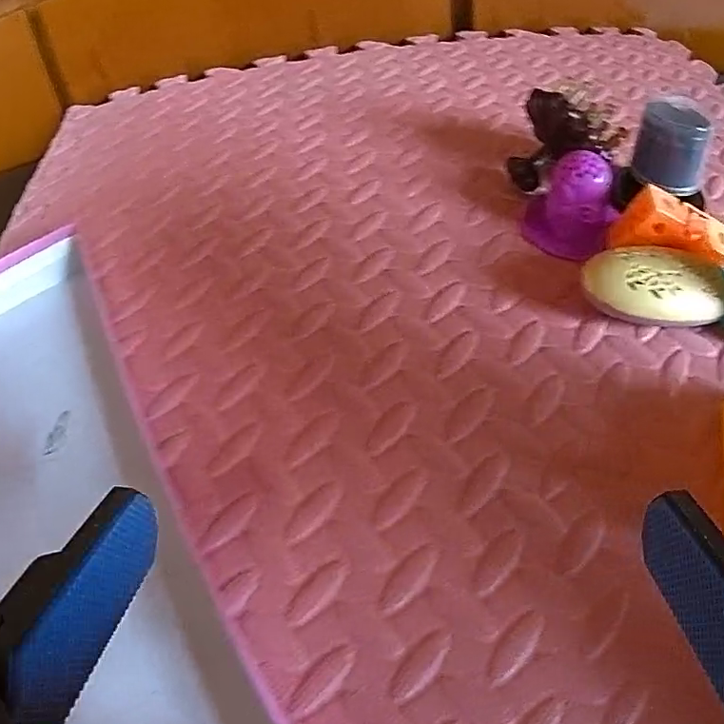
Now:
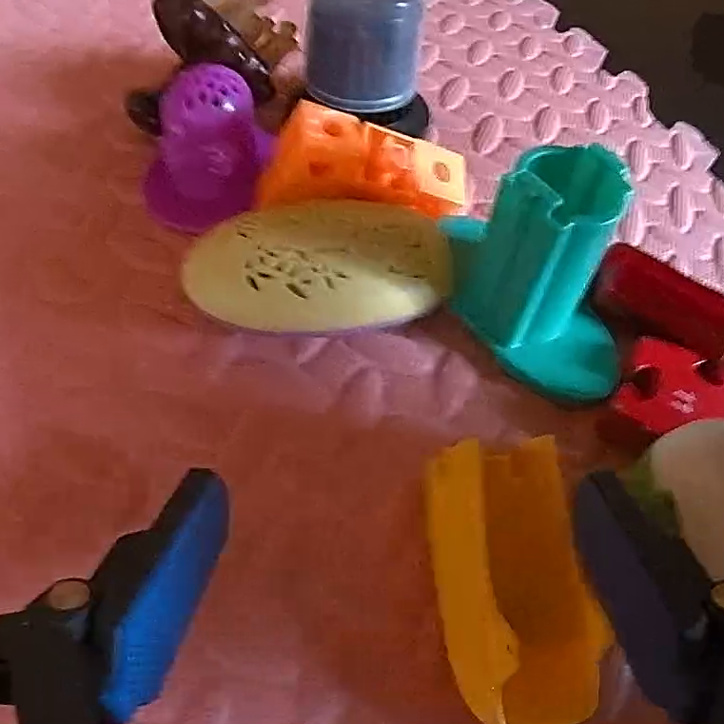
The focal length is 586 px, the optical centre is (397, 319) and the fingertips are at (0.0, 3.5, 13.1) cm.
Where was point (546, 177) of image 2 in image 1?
out of view
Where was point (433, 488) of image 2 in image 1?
out of view
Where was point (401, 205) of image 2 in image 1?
[698, 255]
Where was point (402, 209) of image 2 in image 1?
[704, 258]
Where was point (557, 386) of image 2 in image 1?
out of view
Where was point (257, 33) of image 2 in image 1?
[603, 132]
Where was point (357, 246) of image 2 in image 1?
[686, 274]
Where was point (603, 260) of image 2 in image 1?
out of view
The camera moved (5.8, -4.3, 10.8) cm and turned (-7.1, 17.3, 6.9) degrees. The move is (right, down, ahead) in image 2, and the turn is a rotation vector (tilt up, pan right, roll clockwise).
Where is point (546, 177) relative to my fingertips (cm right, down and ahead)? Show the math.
Match in image 1: out of view, so can't triangulate
Estimated depth: about 14.2 cm
Right of the camera: about 3.8 cm
Down from the camera: about -3.6 cm
From the fingertips = (right, down, depth) - fingertips = (3.8, -3.6, 14.2) - (0.0, 3.5, 13.1) = (3.8, -7.1, 1.1) cm
Between the fingers? no
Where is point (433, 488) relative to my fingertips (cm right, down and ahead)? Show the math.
Match in image 1: out of view, so can't triangulate
Estimated depth: about 13.4 cm
Right of the camera = (x - centre x) * depth / focal length = (433 - 397) * 13.4 / 586 = 0.8 cm
Down from the camera = (y - centre y) * depth / focal length = (488 - 319) * 13.4 / 586 = 3.9 cm
From the fingertips = (right, down, depth) - fingertips = (0.8, 3.9, 13.4) - (0.0, 3.5, 13.1) = (0.8, 0.4, 0.3) cm
Between the fingers? yes
